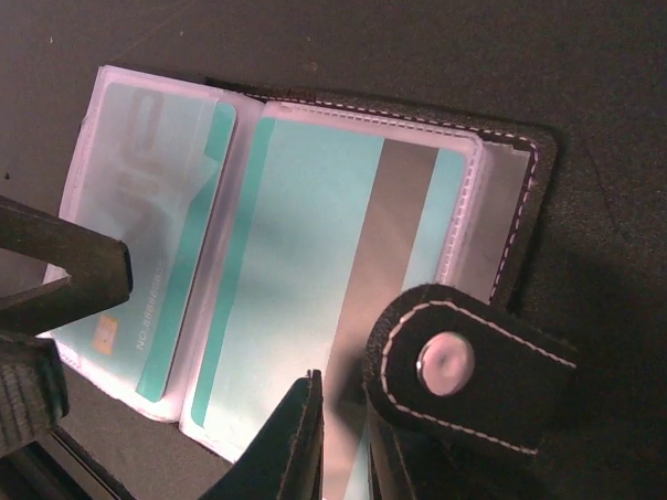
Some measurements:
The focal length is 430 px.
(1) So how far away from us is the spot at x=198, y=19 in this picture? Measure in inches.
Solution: 6 in.
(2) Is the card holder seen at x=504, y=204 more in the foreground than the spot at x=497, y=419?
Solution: No.
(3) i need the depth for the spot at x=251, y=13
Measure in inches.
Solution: 5 in.
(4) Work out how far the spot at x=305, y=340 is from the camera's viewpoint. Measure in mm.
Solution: 100 mm.
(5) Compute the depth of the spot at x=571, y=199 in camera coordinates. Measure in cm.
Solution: 9 cm.
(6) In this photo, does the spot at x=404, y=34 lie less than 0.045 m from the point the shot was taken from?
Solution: No.
